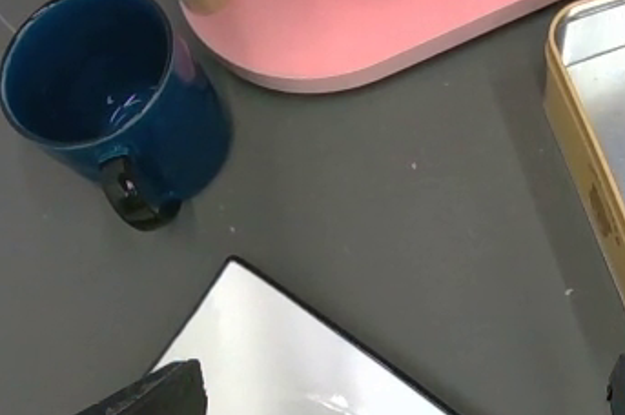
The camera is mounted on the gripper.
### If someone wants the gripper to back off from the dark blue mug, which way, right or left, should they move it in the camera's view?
Right.

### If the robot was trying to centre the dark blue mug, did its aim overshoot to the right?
Yes.

